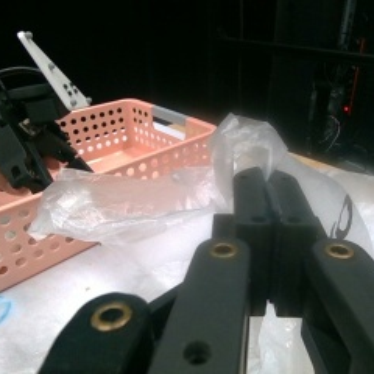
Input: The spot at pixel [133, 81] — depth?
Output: About 1.5 meters.
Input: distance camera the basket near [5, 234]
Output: About 0.3 meters.
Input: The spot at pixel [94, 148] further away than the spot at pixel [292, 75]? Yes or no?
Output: No.
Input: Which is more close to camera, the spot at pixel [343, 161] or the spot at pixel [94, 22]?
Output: The spot at pixel [94, 22].
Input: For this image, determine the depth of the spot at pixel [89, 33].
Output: About 1.3 meters.
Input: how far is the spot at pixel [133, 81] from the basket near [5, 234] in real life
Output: About 1.3 meters.
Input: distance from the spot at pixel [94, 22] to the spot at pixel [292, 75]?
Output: About 0.9 meters.
